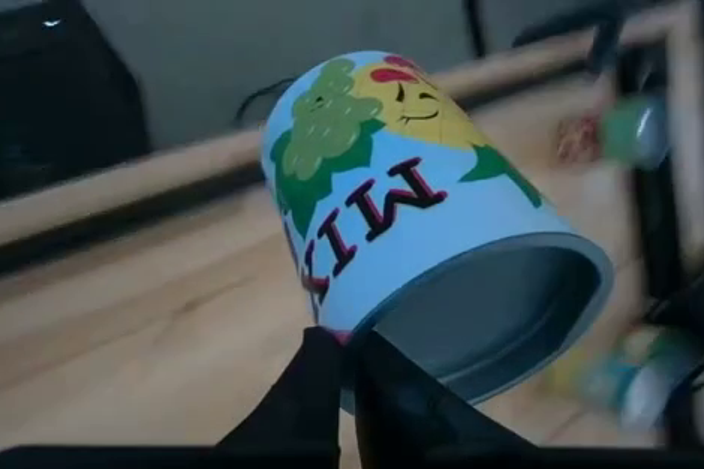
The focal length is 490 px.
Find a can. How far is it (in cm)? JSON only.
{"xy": [444, 261], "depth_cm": 9.1}
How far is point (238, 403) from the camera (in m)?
0.371
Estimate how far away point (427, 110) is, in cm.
11.7
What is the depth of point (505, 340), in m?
0.136
